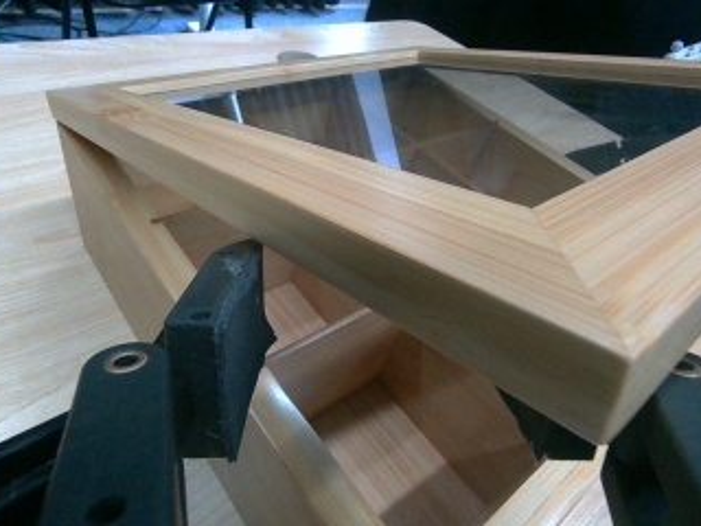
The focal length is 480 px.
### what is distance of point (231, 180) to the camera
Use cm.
9.8

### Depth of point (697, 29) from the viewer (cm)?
100.9

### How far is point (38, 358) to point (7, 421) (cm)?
2.9

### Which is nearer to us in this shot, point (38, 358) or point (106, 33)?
point (38, 358)

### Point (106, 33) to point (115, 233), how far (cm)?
186.5

